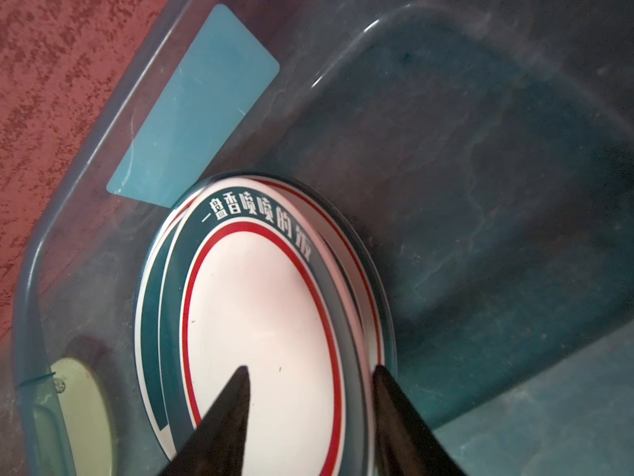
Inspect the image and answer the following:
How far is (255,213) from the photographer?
135mm

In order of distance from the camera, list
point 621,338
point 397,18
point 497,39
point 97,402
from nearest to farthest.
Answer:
point 621,338, point 497,39, point 397,18, point 97,402

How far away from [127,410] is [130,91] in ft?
0.856

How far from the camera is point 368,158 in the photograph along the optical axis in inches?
6.45

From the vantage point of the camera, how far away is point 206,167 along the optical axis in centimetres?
18.8

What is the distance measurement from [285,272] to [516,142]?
0.131m

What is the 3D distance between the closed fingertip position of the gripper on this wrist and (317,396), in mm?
42

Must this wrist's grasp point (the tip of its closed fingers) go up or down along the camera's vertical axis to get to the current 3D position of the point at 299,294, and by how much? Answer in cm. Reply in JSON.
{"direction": "up", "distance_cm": 2.1}

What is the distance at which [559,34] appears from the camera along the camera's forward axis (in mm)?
129

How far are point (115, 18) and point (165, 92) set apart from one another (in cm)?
8.3

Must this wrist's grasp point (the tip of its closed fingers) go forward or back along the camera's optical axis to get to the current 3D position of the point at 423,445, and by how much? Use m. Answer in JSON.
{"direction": "back", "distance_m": 0.033}

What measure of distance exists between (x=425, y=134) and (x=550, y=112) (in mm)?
54

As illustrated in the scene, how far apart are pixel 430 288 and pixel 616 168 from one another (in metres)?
0.091

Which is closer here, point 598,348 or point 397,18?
point 598,348

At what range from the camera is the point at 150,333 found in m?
0.182

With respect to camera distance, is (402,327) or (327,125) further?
(327,125)

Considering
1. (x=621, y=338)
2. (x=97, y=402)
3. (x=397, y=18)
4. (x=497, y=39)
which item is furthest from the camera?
(x=97, y=402)

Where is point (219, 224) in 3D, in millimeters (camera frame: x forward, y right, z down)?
(153, -57, -7)

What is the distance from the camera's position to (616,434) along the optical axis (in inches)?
4.61

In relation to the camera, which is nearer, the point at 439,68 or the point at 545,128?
the point at 545,128

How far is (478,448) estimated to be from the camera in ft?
0.445

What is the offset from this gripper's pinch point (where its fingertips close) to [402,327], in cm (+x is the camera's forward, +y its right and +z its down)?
(5.6, 5.2, -0.2)

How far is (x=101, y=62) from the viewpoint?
0.179m

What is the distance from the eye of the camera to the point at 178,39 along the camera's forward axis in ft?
0.405

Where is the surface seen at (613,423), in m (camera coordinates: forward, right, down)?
(0.118, 0.123, 0.072)

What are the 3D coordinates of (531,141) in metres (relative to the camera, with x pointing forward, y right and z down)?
(0.132, 0.103, -0.044)

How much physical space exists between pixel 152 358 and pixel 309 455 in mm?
124
